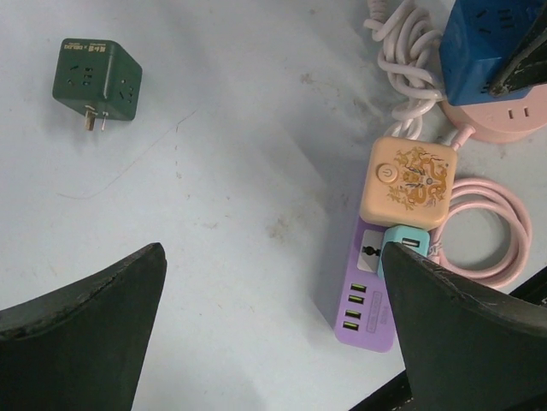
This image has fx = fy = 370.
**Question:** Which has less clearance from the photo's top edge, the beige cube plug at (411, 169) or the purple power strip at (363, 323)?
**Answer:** the beige cube plug

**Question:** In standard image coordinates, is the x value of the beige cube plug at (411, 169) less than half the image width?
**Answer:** no

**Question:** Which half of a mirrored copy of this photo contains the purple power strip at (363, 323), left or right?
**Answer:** left

